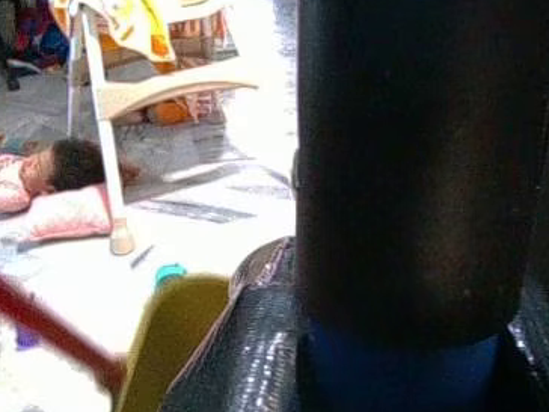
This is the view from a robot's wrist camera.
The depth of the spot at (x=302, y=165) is 6.0 centimeters.
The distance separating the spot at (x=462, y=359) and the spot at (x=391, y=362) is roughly 0.7 centimeters.
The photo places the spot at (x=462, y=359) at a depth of 5.7 centimeters.
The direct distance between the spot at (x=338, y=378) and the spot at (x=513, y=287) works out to 1.9 centimeters.
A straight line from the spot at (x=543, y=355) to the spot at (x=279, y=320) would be 2.7 centimeters long.
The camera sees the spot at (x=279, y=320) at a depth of 6.6 centimeters.
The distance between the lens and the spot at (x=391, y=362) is 5.7 centimeters.
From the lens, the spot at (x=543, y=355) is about 6.0 centimeters away.
